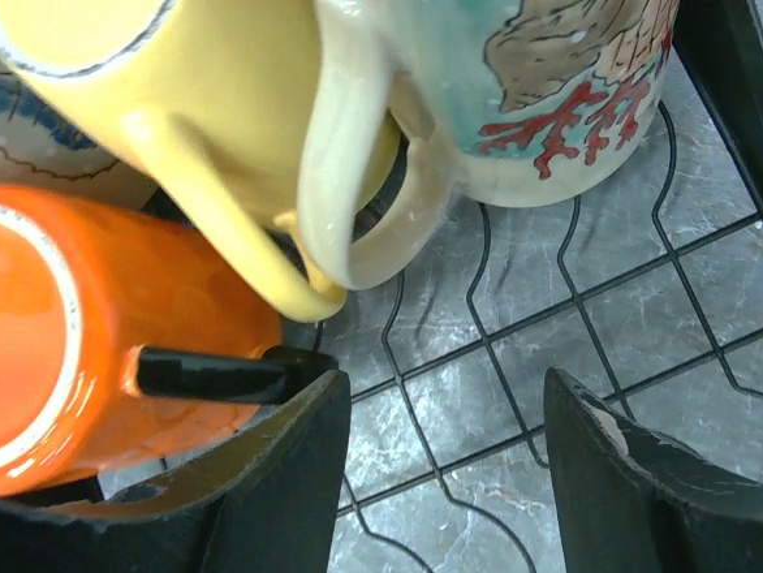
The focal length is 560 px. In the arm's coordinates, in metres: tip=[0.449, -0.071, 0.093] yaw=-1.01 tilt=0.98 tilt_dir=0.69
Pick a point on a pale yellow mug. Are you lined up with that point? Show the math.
Pale yellow mug: pixel (177, 78)
Spot straight below the gripper: (482, 377)
Error right in the picture ≈ -0.050 m
Error up in the picture ≈ 0.067 m
Picture right, in the arm's axes = (cos(yaw), sin(yaw)) = (cos(-1.01), sin(-1.01)) = (0.532, -0.847)
Picture up, in the arm's axes = (-sin(yaw), cos(yaw)) = (0.847, 0.532)
Move = error right · picture right + error up · picture up = -0.050 · (0.532, -0.847) + 0.067 · (0.847, 0.532) = (0.030, 0.078) m
Target = tip + move = (0.449, -0.071) + (0.030, 0.078) = (0.479, 0.007) m
Length of the move = √(0.030² + 0.078²) = 0.084 m
Lined up (within 0.02 m)? 0.084 ≥ 0.02, so no
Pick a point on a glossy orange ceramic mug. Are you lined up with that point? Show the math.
Glossy orange ceramic mug: pixel (9, 352)
Spot straight below the gripper: (482, 377)
Error right in the picture ≈ -0.107 m
Error up in the picture ≈ 0.009 m
Picture right, in the arm's axes = (cos(yaw), sin(yaw)) = (cos(-1.01), sin(-1.01)) = (0.532, -0.847)
Picture up, in the arm's axes = (-sin(yaw), cos(yaw)) = (0.847, 0.532)
Move = error right · picture right + error up · picture up = -0.107 · (0.532, -0.847) + 0.009 · (0.847, 0.532) = (-0.049, 0.095) m
Target = tip + move = (0.449, -0.071) + (-0.049, 0.095) = (0.400, 0.024) m
Length of the move = √((-0.049)² + 0.095²) = 0.107 m
Lined up (within 0.02 m)? 0.107 ≥ 0.02, so no
